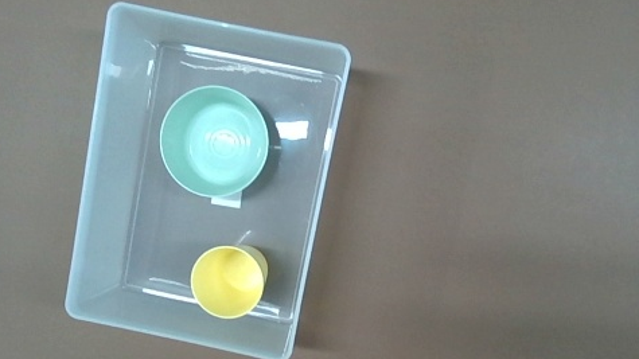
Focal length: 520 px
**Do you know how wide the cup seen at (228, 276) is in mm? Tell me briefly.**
Close to 79 mm.

